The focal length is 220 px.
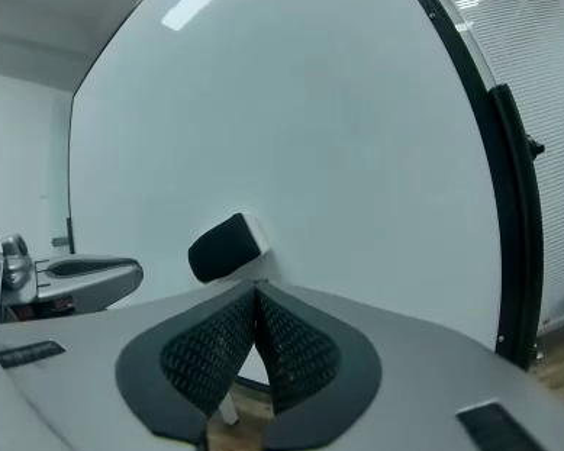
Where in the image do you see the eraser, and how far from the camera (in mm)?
(226, 247), 241 mm

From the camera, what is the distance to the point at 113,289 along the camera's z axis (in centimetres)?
15.7

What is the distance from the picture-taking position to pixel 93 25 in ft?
4.100

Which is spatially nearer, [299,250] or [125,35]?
[299,250]

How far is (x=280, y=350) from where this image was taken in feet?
0.299

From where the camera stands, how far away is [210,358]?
7.9 cm

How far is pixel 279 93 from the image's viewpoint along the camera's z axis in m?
0.214

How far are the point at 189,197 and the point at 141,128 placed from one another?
8.02 inches

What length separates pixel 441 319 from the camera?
0.186m

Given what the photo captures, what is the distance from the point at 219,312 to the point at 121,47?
71.8cm

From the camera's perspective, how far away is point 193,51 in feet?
0.847

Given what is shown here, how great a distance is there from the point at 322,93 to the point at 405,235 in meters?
0.158

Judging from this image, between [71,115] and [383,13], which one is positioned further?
[71,115]

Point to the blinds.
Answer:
[548, 47]

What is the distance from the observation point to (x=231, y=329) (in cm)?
9.2

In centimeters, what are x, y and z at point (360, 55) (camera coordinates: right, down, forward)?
(8.3, -16.1, 16.9)

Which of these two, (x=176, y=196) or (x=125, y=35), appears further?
(x=125, y=35)

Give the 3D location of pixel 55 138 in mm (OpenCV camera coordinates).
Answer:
(-2008, -641, 1249)

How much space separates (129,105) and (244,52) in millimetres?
322
